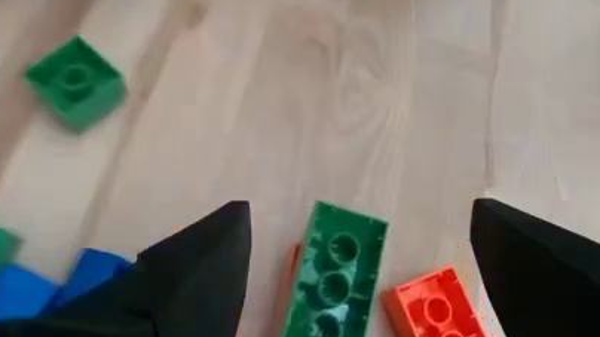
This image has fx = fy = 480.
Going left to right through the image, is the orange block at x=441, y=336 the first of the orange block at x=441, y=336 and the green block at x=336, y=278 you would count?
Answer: no
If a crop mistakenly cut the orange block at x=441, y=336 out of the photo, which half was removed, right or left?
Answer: right
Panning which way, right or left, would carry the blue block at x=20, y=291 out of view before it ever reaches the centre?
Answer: right
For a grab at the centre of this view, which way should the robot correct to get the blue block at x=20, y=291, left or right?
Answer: left
